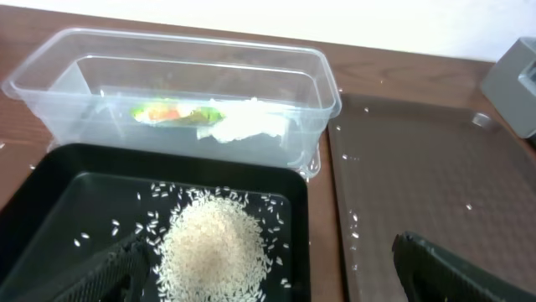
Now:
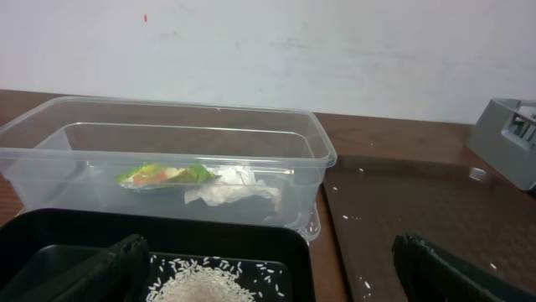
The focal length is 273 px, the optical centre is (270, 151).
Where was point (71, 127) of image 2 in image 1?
[83, 61]
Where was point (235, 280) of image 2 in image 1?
[243, 209]
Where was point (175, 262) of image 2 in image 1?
[191, 191]
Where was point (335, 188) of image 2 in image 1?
[338, 128]
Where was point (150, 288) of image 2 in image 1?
[172, 213]
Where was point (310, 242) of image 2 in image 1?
[309, 179]
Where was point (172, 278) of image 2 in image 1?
[190, 205]
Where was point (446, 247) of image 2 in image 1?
[432, 189]
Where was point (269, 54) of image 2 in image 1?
out of view
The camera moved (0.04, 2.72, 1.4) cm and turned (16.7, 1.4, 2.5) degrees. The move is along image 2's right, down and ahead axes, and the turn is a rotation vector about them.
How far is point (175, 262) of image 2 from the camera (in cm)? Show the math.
In image 1: (191, 191)
Lens distortion: small
With the camera's turn undone = (191, 191) rotated by (-16.7, -1.4, -2.5) degrees = (180, 283)
Shift in y = 283 - 262 = 21 px
Pixels from centre = 283 - 151 = 132 px
Depth = (focal length * move down - pixels from centre * move ahead) / shift = (273 * 2.72 - 132 * 1.4) / 21 = (742.56 - 184.8) / 21 = 557.76 / 21 = 26.6 cm
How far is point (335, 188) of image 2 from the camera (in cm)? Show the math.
In image 1: (338, 128)
Lens distortion: small
With the camera's turn undone = (338, 128) rotated by (-16.7, -1.4, -2.5) degrees = (333, 205)
Shift in y = 205 - 188 = 17 px
Pixels from centre = 205 - 151 = 54 px
Depth = (focal length * move down - pixels from centre * move ahead) / shift = (273 * 2.72 - 54 * 1.4) / 17 = (742.56 - 75.6) / 17 = 666.96 / 17 = 39.2 cm
